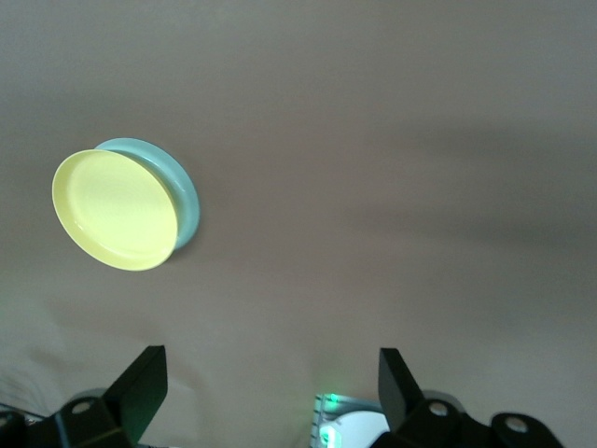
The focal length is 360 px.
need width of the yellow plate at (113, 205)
approximately 19.0 cm
